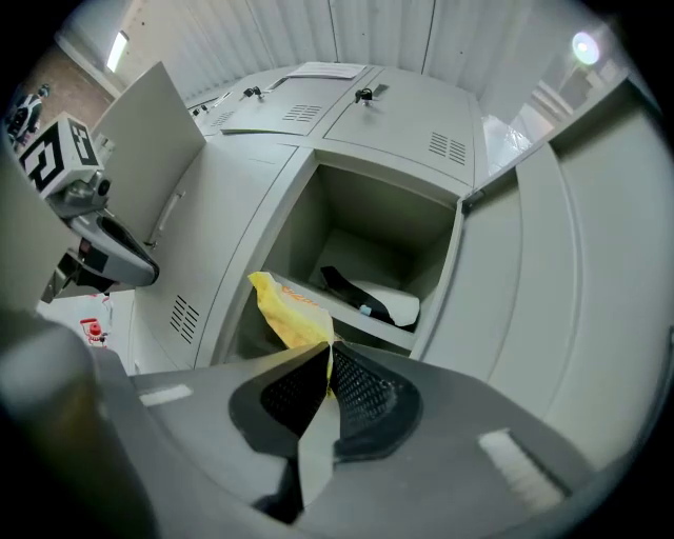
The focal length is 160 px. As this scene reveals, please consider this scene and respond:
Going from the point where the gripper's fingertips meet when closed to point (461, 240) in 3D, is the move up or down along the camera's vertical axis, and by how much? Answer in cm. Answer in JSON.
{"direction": "up", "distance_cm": 8.7}

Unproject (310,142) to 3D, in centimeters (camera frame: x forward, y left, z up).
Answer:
(22.9, 4.4, 20.9)

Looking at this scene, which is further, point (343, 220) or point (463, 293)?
point (343, 220)

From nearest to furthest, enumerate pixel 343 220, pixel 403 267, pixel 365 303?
pixel 365 303, pixel 343 220, pixel 403 267

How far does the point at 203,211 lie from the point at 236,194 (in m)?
0.072

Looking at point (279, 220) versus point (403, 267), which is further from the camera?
point (403, 267)

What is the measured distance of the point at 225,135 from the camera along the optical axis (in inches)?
10.22

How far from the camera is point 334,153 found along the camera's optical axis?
22.0 cm

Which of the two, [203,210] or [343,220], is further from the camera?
[343,220]

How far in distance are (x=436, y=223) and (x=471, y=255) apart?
0.555ft

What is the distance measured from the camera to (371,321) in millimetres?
226

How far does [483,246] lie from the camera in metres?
0.135

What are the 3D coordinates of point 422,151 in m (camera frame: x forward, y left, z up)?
(0.205, -0.140, 0.186)

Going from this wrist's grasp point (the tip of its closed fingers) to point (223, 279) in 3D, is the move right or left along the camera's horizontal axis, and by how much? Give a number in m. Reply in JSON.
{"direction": "left", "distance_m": 0.154}

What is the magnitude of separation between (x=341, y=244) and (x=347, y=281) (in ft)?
0.800

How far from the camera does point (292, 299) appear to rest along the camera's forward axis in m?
0.136

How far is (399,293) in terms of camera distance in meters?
0.326

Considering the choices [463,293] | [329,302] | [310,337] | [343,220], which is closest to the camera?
[310,337]

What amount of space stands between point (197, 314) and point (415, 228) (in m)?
0.460

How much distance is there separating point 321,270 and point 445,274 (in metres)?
0.364

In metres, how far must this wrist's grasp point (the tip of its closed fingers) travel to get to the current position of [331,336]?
0.008

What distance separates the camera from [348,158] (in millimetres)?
220

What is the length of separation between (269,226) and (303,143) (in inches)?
6.27

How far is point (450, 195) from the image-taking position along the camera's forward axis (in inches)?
7.58

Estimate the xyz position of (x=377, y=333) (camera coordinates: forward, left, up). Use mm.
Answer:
(220, -61, -99)

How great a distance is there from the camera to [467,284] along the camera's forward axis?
0.472 ft

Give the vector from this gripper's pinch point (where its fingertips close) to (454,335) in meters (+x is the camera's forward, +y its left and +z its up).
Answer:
(0.025, -0.127, -0.017)
